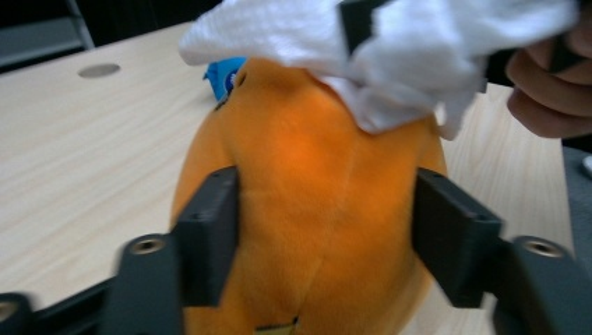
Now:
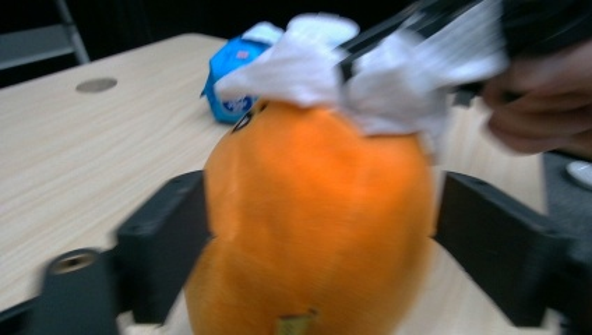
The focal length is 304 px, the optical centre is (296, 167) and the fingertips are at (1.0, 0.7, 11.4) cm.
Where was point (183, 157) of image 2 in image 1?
[185, 140]
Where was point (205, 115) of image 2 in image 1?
[209, 99]
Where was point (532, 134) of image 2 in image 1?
[566, 114]
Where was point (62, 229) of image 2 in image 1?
[59, 211]
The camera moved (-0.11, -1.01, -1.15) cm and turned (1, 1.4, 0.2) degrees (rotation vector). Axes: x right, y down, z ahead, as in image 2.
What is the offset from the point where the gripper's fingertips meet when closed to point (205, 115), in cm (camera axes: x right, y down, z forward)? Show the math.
Same point in image 1: (209, 99)
Lens distortion: small
Corrected for the turn = (209, 99) rotated by (-1, -1.4, -0.2) degrees = (201, 104)
Shift in y = 104 - 115 = -11 px
Pixels from centre = 104 - 167 = -63 px
Depth = (focal length · move down - pixels from centre · move ahead) / shift = (304 · (-1.01) - (-63) · (-1.15)) / (-11) = (-307.04 - 72.45) / (-11) = -379.49 / (-11) = 34.5 cm
Right of the camera = (x - centre x) · depth / focal length = (205 - 296) · 34.5 / 304 = -10.3 cm
Down from the camera = (y - centre y) · depth / focal length = (115 - 167) · 34.5 / 304 = -5.9 cm
From the fingertips = (right, down, depth) - fingertips = (-10.3, -5.9, 34.5) - (1.0, 0.7, 11.4) = (-11.3, -6.6, 23.1) cm
Would the fingertips close on that exact spot? no
